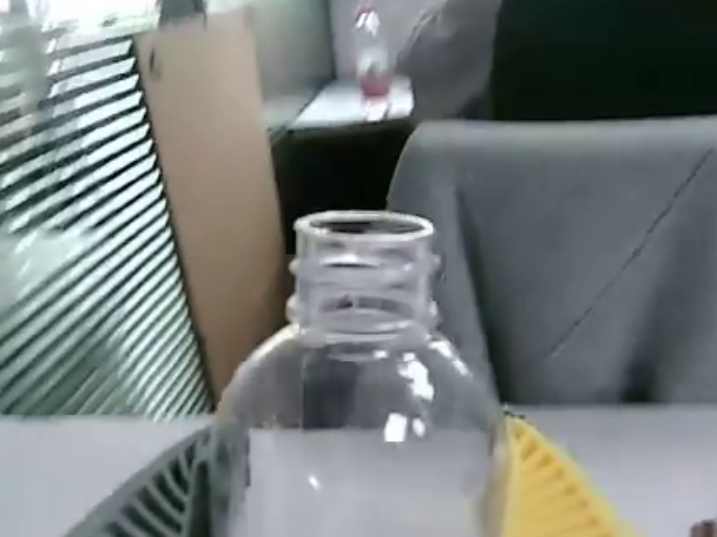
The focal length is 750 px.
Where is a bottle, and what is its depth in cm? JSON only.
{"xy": [356, 439], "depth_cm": 10.1}
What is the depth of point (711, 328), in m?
0.52
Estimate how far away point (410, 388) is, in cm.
10.2
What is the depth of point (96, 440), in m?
0.56
